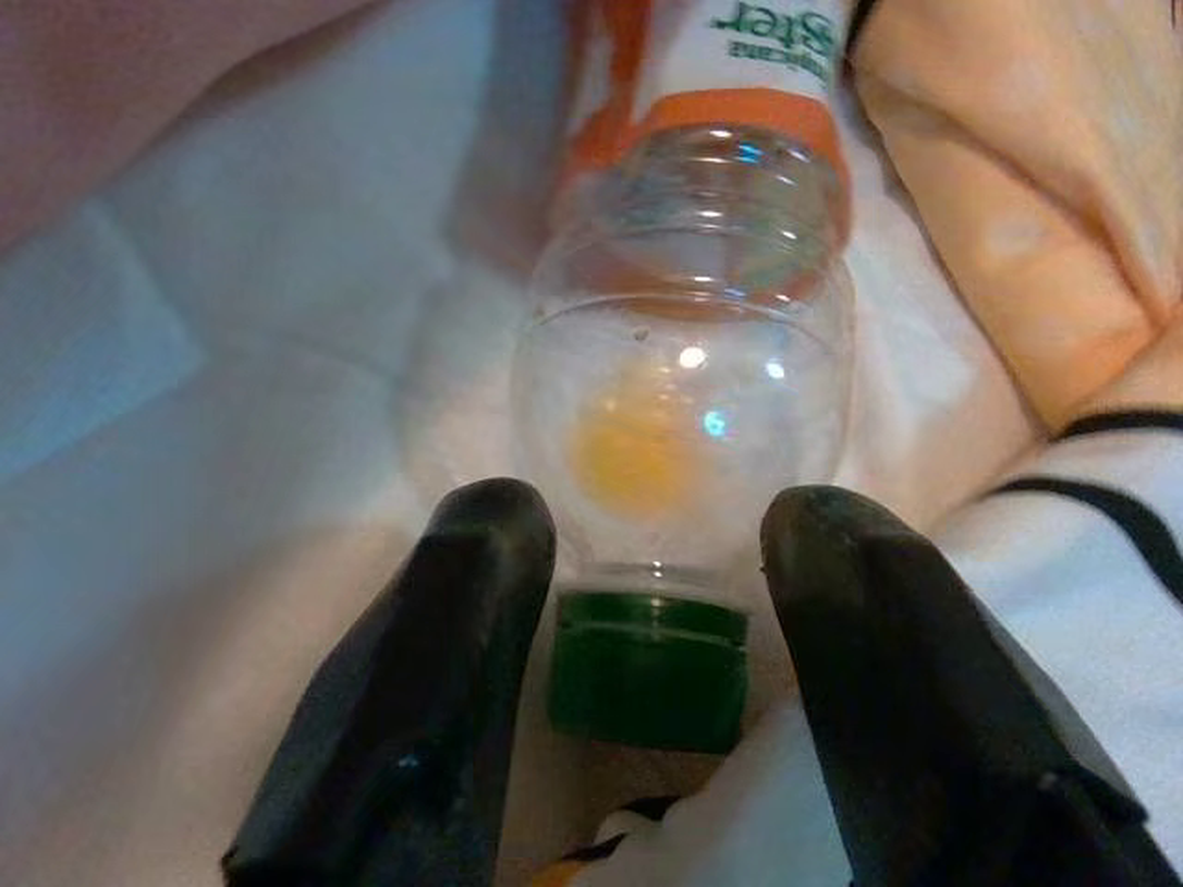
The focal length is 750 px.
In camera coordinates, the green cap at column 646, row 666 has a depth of 10.6 centimetres.
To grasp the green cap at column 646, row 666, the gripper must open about 2.9 centimetres.
